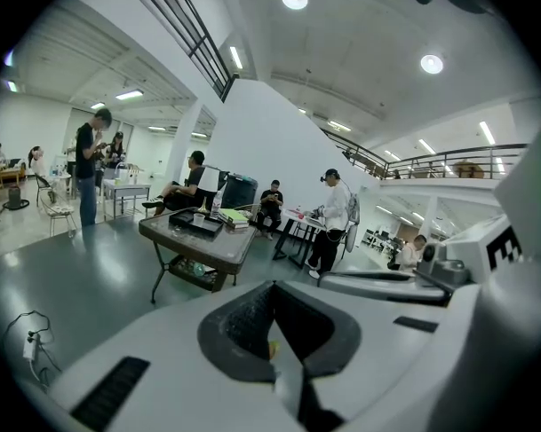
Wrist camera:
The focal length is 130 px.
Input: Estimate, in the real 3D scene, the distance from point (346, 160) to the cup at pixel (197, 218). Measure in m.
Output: 3.48
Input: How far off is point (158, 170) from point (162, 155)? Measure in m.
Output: 0.59
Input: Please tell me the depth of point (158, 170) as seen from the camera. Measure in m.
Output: 4.07
